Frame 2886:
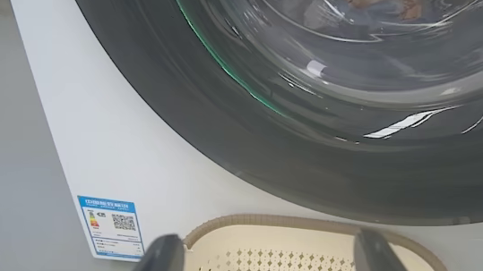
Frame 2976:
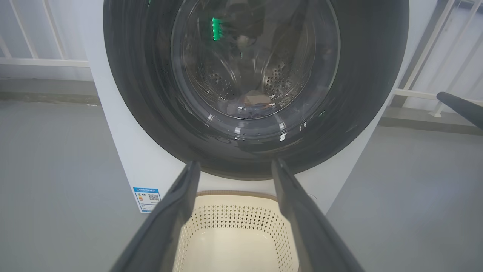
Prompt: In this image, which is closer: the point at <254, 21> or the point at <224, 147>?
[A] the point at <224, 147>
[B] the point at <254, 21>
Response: B

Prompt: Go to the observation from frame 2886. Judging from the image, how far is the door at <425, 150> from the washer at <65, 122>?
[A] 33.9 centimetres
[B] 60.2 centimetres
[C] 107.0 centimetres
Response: A

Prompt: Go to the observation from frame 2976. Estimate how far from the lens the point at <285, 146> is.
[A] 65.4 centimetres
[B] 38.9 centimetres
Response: B

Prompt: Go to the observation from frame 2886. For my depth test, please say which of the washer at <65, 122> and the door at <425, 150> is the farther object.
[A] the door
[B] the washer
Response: B

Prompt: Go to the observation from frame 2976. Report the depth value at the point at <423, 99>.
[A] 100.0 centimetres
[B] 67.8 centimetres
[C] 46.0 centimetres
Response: A

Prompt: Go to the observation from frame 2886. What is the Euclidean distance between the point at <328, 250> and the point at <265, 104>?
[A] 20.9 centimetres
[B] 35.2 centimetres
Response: A

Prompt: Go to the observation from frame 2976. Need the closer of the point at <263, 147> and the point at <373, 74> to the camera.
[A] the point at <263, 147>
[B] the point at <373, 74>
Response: B

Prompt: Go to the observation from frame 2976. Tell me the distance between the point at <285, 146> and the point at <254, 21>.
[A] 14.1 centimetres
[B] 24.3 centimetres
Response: B

